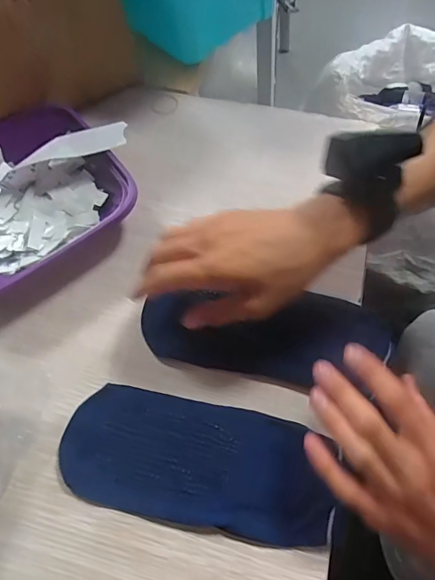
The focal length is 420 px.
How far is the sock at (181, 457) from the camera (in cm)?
32.4
